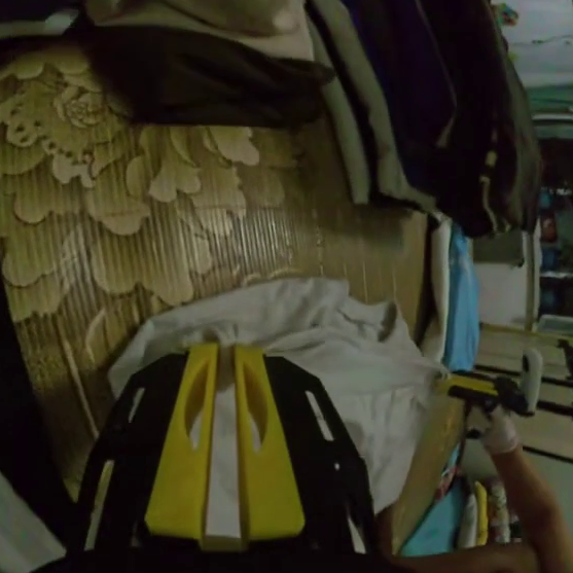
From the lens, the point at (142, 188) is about 21 cm away.
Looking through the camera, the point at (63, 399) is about 15 cm away.
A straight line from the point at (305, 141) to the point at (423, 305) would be 47 cm long.
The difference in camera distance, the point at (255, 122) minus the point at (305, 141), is -7 cm.
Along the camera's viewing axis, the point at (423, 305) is 66 cm out.
